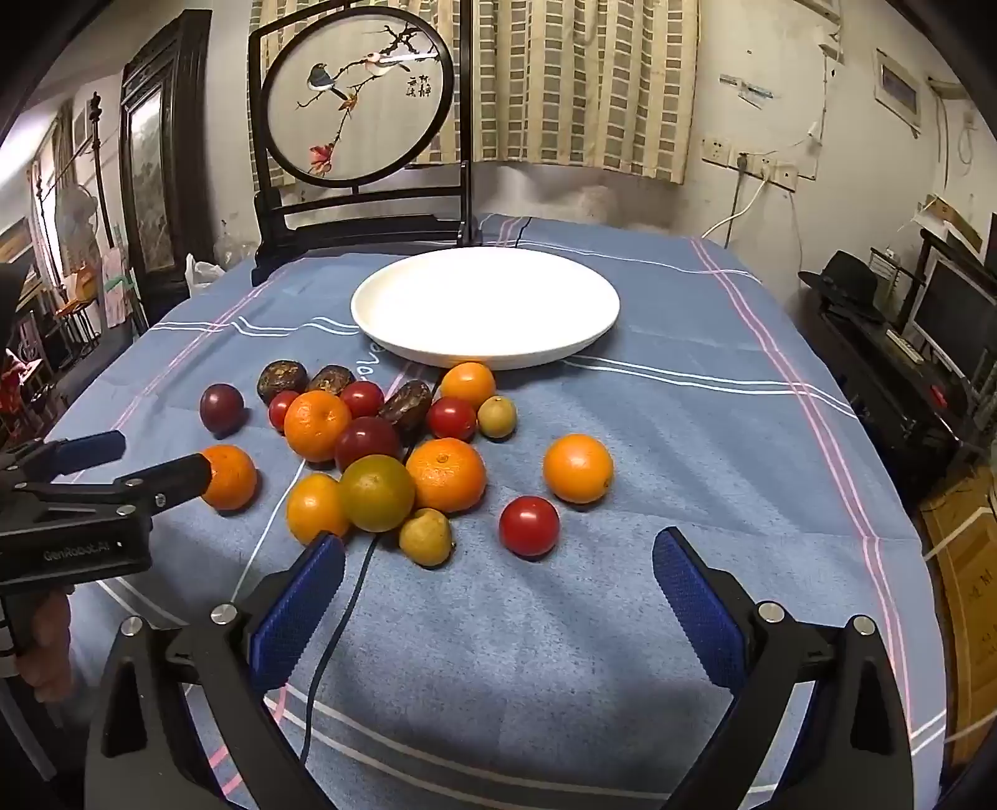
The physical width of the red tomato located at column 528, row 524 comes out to 2.9 centimeters.
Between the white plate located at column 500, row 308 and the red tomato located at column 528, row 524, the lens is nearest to the red tomato.
